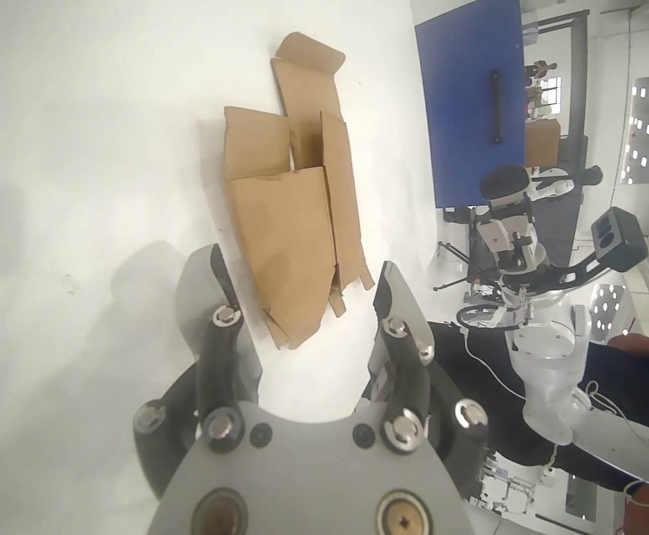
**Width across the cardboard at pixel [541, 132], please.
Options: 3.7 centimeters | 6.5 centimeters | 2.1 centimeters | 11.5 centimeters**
6.5 centimeters

